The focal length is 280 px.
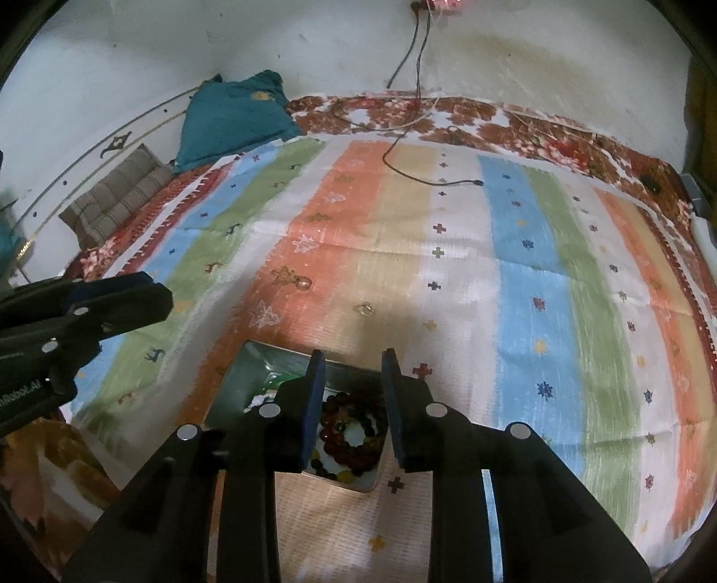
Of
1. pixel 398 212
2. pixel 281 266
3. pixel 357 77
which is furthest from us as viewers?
pixel 357 77

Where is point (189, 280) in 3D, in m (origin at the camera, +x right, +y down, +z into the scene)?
(-0.259, -0.020, 0.368)

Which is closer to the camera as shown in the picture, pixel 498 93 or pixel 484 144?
pixel 484 144

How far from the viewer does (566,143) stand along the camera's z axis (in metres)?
0.58

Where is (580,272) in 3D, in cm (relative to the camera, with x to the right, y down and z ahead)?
(33.6, -3.2, 31.5)

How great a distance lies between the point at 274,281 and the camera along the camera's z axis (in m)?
0.35

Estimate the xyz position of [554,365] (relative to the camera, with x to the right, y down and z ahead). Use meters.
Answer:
(0.218, 0.080, 0.241)

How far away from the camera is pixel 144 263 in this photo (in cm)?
41.2

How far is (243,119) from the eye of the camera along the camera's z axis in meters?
0.69

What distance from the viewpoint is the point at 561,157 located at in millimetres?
564

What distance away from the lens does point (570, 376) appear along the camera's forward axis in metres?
0.23

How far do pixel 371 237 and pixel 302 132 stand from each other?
0.55 metres

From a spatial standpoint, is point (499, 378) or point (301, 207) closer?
point (499, 378)

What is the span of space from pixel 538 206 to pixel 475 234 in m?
0.19

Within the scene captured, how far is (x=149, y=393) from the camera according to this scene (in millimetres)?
244

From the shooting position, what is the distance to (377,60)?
0.72m

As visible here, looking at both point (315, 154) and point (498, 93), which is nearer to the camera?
point (315, 154)

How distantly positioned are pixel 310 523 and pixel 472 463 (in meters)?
0.20

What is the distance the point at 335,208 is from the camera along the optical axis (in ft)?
1.47

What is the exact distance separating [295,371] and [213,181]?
0.58 metres

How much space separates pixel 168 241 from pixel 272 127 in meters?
0.48

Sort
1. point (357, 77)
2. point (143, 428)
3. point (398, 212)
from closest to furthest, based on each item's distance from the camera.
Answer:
point (143, 428)
point (398, 212)
point (357, 77)

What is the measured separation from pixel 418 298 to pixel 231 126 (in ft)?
2.59
